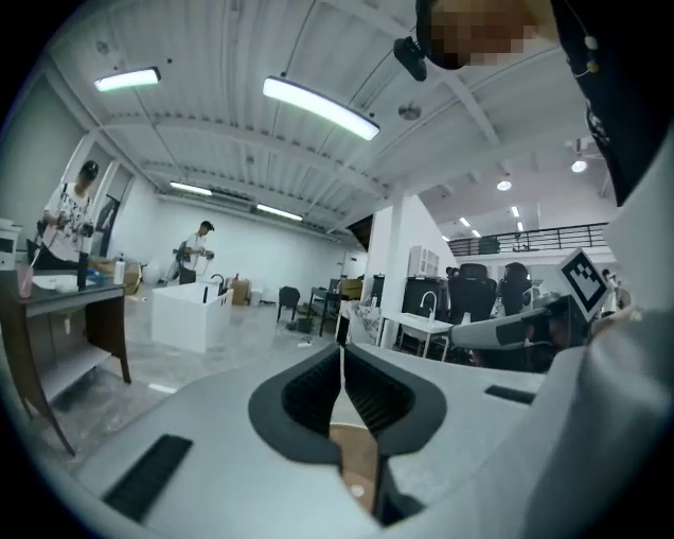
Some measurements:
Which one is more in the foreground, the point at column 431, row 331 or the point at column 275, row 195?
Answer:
the point at column 431, row 331
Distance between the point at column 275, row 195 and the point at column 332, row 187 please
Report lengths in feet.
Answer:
about 4.6 feet
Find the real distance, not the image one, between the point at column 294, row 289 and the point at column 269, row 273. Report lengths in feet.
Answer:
about 5.9 feet
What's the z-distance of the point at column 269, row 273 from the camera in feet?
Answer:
about 14.8 feet
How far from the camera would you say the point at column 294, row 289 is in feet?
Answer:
about 10.2 feet
